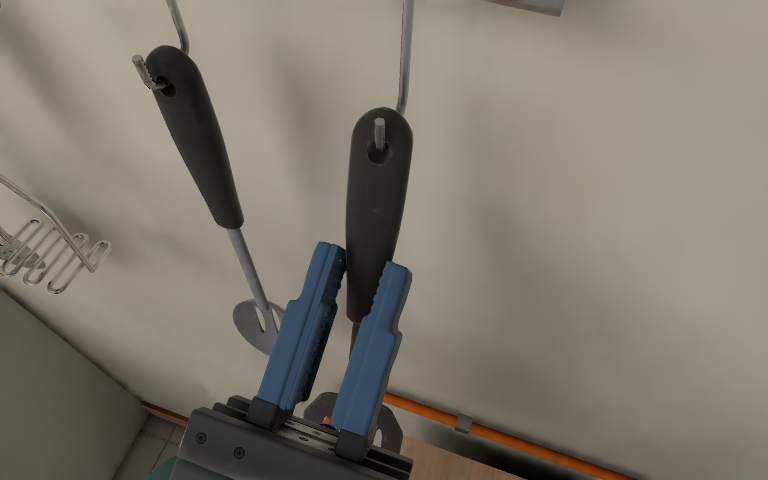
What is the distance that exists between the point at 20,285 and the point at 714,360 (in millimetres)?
977

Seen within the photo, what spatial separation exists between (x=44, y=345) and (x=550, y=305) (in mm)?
1075

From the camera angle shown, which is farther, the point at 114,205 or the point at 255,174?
the point at 114,205

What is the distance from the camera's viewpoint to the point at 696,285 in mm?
323

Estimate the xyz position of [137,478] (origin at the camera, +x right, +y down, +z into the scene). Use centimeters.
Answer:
(-67.4, 65.2, 148.8)

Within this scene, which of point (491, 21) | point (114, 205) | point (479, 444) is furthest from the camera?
point (479, 444)

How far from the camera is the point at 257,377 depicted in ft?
2.822

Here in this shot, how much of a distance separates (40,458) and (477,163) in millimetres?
1292

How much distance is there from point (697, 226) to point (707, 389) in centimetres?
19.9

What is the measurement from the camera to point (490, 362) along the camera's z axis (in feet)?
1.682

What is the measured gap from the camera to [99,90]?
0.368 meters

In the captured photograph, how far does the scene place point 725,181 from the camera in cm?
25.6

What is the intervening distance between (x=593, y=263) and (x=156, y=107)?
300 millimetres

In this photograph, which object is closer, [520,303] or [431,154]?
[431,154]

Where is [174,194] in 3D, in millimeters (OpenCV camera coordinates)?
(-174, -38, 453)

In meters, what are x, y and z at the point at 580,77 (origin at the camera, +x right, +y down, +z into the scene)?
(0.086, -0.071, 0.237)

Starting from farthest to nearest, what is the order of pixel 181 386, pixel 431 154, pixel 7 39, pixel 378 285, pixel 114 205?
pixel 181 386 → pixel 114 205 → pixel 7 39 → pixel 431 154 → pixel 378 285

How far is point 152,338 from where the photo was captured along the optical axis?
885mm

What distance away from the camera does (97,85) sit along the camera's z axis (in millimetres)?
364

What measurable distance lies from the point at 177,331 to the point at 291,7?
25.47 inches

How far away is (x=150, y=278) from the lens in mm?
647

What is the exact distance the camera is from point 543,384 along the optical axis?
51.2 centimetres
